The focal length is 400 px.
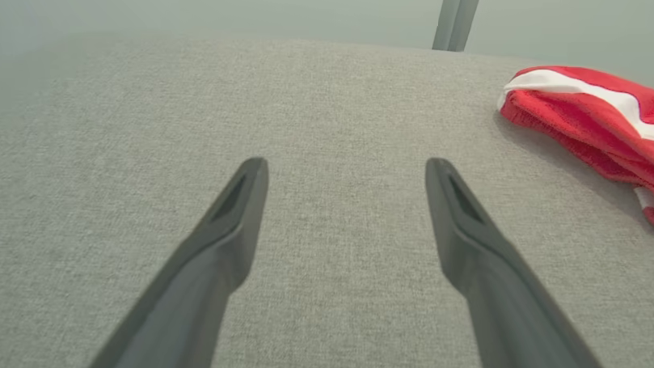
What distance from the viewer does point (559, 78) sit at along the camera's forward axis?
27.8 centimetres

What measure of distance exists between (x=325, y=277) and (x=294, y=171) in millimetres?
81

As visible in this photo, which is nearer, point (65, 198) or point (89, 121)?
point (65, 198)

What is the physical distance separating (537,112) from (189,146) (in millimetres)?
253

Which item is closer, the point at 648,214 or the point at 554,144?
the point at 648,214

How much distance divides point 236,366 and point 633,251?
235mm

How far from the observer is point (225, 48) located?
41.2cm

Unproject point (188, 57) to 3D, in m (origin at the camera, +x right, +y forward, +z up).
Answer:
(-0.139, 0.387, 0.127)

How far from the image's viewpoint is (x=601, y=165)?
27.4cm

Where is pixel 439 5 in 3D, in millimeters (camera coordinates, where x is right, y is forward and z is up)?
(209, 695, 331)

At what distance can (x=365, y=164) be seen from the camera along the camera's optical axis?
27.4 cm

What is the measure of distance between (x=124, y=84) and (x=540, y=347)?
369 millimetres

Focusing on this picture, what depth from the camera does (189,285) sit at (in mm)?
73

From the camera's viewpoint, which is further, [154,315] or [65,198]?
[65,198]

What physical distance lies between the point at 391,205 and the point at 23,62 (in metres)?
0.399

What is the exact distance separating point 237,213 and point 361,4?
2.318 feet

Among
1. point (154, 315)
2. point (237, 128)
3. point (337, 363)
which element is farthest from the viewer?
point (237, 128)

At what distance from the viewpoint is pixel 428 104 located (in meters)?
0.337

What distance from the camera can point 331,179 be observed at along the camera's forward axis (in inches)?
10.32

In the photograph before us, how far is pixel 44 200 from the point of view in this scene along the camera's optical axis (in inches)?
9.45

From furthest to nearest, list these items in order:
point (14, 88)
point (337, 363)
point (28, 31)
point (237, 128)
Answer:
point (28, 31), point (14, 88), point (237, 128), point (337, 363)

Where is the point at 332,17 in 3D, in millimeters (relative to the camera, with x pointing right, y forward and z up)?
(12, 719, 316)

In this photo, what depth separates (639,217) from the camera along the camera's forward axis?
25.2 centimetres
